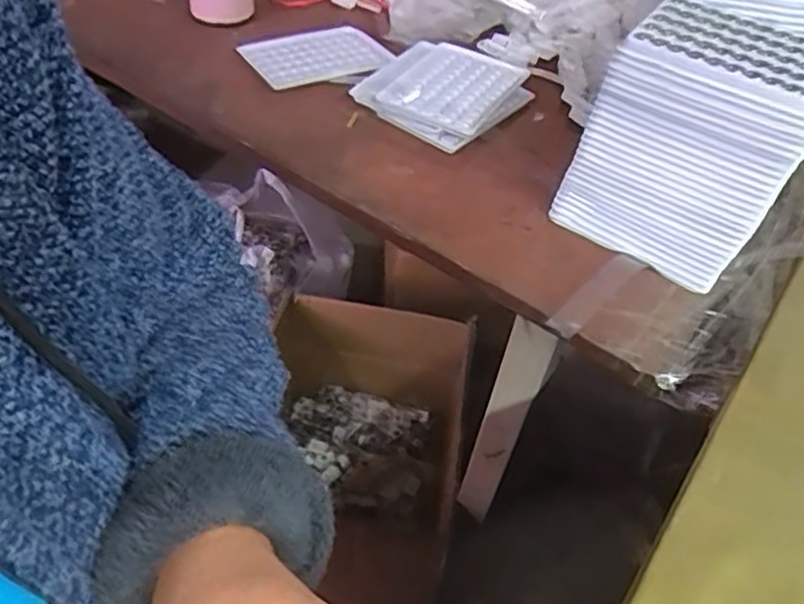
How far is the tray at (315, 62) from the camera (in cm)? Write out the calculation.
Endpoints: (252, 68), (383, 46)
Actual size ≈ 12.8 cm
Size in pixels = √((383 − 252)² + (68 − 46)²) = 133 px
Focal length ≈ 690 px
Depth = focal length × actual size ÷ size in pixels = 690 × 12.8 ÷ 133 = 66.4 cm
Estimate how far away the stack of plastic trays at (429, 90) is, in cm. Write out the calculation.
Endpoints: (349, 93), (533, 97)
Actual size ≈ 16.9 cm
Size in pixels = √((533 − 349)² + (97 − 93)²) = 184 px
Depth = focal length × actual size ÷ size in pixels = 690 × 16.9 ÷ 184 = 63.4 cm
